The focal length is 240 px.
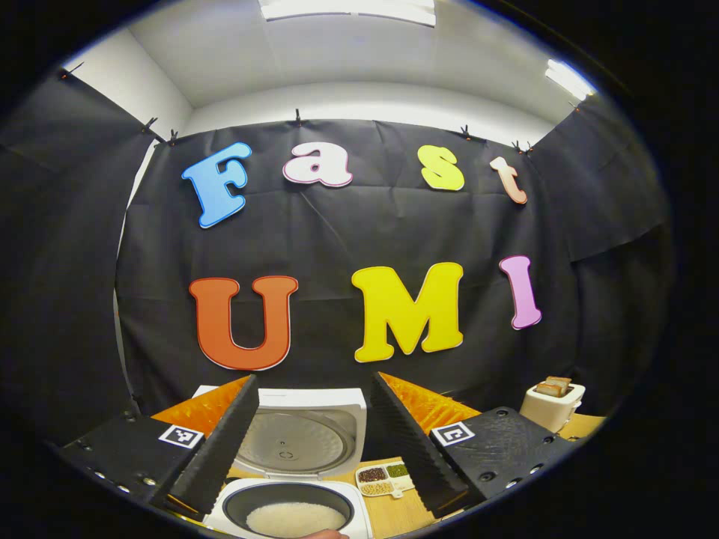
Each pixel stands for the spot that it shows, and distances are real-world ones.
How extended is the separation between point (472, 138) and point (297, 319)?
3.876 feet

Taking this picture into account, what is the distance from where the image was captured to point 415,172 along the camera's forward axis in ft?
2.603

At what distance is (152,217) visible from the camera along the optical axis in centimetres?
56.3

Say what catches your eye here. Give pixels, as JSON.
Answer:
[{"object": "white toaster", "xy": [551, 404]}]

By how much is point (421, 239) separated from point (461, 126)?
0.841 metres

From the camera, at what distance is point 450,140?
0.878 metres

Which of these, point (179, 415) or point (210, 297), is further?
point (210, 297)

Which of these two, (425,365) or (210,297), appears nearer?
(210,297)

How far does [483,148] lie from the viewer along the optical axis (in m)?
0.901

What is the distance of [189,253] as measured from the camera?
0.595 meters

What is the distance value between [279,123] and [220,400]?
1040 millimetres

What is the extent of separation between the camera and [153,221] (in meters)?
0.562

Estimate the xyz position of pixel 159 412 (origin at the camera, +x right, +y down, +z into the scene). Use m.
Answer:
(-0.622, 0.536, 0.429)

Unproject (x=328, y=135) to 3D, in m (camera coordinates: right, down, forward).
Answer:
(-0.097, -0.587, 0.782)

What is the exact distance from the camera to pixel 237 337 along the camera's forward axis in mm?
576

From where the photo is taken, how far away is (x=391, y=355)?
0.645m

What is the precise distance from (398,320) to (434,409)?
0.585 m

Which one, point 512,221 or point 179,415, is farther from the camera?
point 512,221
